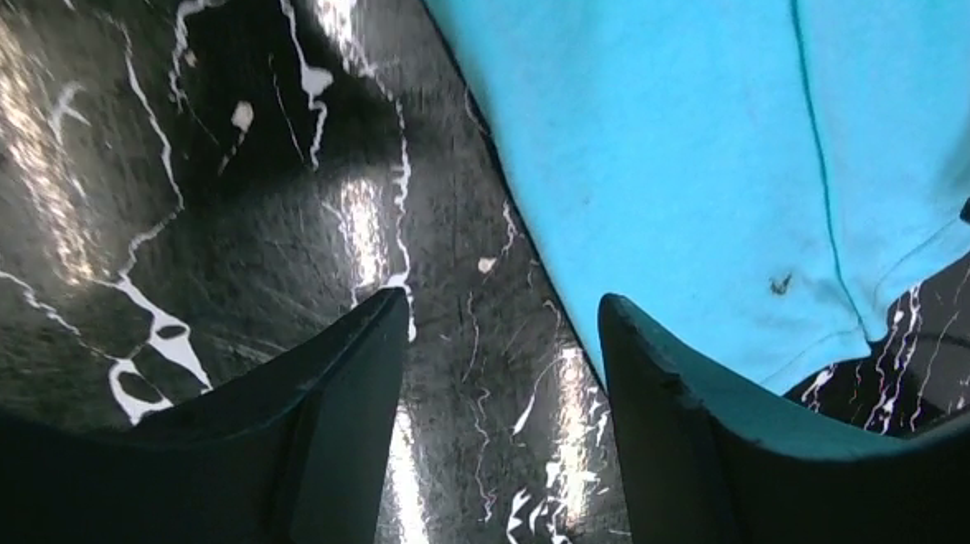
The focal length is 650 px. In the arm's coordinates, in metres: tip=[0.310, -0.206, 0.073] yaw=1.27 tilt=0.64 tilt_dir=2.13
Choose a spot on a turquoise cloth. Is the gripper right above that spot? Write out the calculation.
Turquoise cloth: pixel (708, 25)
Going straight down, the gripper lands at: (417, 216)
Offset right in the picture ≈ 0.102 m
Offset up in the picture ≈ 0.055 m
Picture right, in the arm's axes = (cos(yaw), sin(yaw)) = (cos(1.27), sin(1.27)) = (0.296, 0.955)
Picture up, in the arm's axes = (-sin(yaw), cos(yaw)) = (-0.955, 0.296)
Move = offset right × picture right + offset up × picture up = 0.102 × (0.296, 0.955) + 0.055 × (-0.955, 0.296) = (-0.022, 0.114) m
New position = tip + move = (0.310, -0.206) + (-0.022, 0.114) = (0.288, -0.092) m
Length of the move = √((-0.022)² + 0.114²) = 0.116 m
Lined up (within 0.02 m)? 0.116 ≥ 0.02, so no
